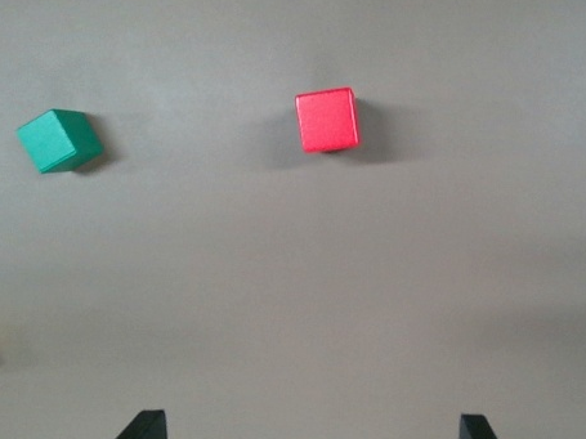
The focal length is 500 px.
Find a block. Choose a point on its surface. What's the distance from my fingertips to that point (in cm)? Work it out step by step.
Where the fingertips would meet: pixel (318, 426), depth: about 16.4 cm
Block: pixel (59, 140), depth: about 50.2 cm
Forward = object depth - fingertip depth = 50.2 - 16.4 = 33.8 cm
Right of the fingertips: about -28.4 cm
Down from the fingertips: about -16.6 cm
Straight-line distance = sqrt(forward^2 + right^2 + down^2) = sqrt(33.8^2 + (-28.4)^2 + (-16.6)^2) = 47.2 cm
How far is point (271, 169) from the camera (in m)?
0.539
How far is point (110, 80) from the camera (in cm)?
53.5
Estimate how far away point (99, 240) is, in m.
0.571
